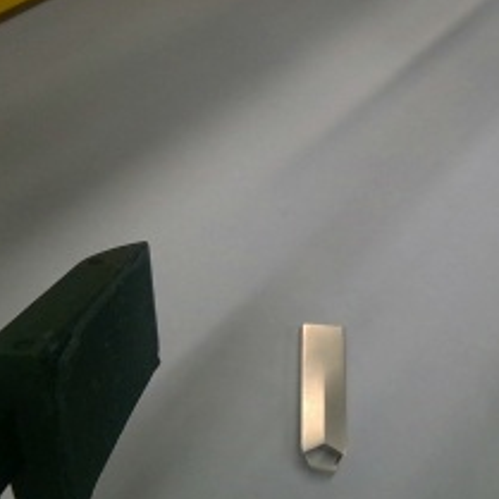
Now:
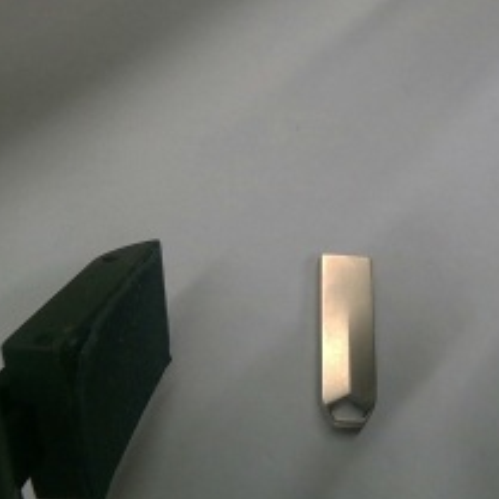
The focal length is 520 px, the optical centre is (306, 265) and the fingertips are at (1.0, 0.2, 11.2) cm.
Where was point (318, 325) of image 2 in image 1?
[299, 384]
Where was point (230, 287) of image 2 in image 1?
[220, 352]
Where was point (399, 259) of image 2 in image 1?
[369, 328]
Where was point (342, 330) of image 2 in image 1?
[319, 389]
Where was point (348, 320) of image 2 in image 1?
[324, 379]
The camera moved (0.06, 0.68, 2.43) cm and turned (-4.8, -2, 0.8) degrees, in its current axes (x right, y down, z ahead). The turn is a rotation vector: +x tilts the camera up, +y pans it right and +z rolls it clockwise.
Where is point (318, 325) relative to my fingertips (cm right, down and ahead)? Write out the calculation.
Same point in image 1: (299, 384)
Lens distortion: small
Corrected for the turn = (299, 384) rotated by (4.8, 2, -0.8) degrees = (318, 339)
Disparity in y = 339 - 325 = 14 px
Pixels from centre = 339 - 265 = 74 px
Depth = (focal length * move down - pixels from centre * move ahead) / disparity = (520 * 0.68 - 74 * 2.43) / 14 = (353.6 - 179.82) / 14 = 173.78 / 14 = 12.4 cm
Right of the camera = (x - centre x) * depth / focal length = (318 - 306) * 12.4 / 520 = 0.3 cm
Down from the camera = (y - centre y) * depth / focal length = (325 - 265) * 12.4 / 520 = 1.4 cm
From the fingertips = (right, down, depth) - fingertips = (0.3, 1.4, 12.4) - (1.0, 0.2, 11.2) = (-0.7, 1.2, 1.2) cm
Would the fingertips close on that exact spot? maybe
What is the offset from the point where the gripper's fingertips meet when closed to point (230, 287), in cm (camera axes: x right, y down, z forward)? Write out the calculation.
Same point in image 1: (220, 352)
Lens distortion: small
Corrected for the turn = (220, 352) rotated by (4.8, 2, -0.8) degrees = (240, 308)
Disparity in y = 308 - 287 = 21 px
Pixels from centre = 308 - 265 = 43 px
Depth = (focal length * move down - pixels from centre * move ahead) / disparity = (520 * 0.68 - 43 * 2.43) / 21 = (353.6 - 104.49) / 21 = 249.11 / 21 = 11.9 cm
Right of the camera = (x - centre x) * depth / focal length = (230 - 306) * 11.9 / 520 = -1.7 cm
Down from the camera = (y - centre y) * depth / focal length = (287 - 265) * 11.9 / 520 = 0.5 cm
From the fingertips = (right, down, depth) - fingertips = (-1.7, 0.5, 11.9) - (1.0, 0.2, 11.2) = (-2.7, 0.3, 0.7) cm
Would the fingertips close on that exact spot? maybe
